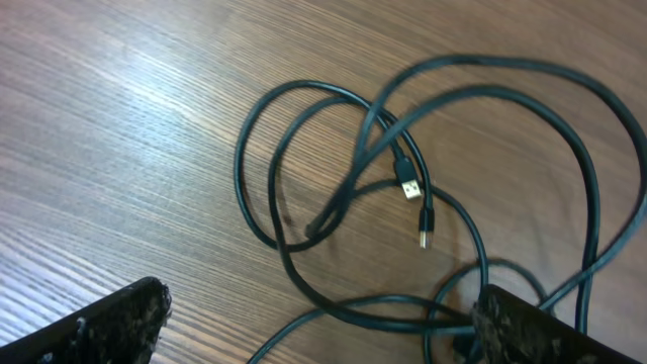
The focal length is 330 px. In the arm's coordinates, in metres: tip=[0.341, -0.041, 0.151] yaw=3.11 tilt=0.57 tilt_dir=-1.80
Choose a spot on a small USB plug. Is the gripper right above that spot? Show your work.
Small USB plug: pixel (402, 166)
Going straight down, the gripper lands at: (297, 246)
Error right in the image ≈ 0.081 m
Error up in the image ≈ 0.064 m
Image right, in the arm's axes = (cos(yaw), sin(yaw)) = (cos(3.11), sin(3.11)) = (-1.000, 0.032)
Image up, in the arm's axes = (-sin(yaw), cos(yaw)) = (-0.032, -1.000)
Move = error right × image right + error up × image up = 0.081 × (-1.000, 0.032) + 0.064 × (-0.032, -1.000) = (-0.083, -0.061) m
Goal = tip + move = (0.341, -0.041) + (-0.083, -0.061) = (0.258, -0.102) m
Distance to move = √((-0.083)² + (-0.061)²) = 0.103 m
Lined up (within 0.02 m)? 0.103 ≥ 0.02, so no
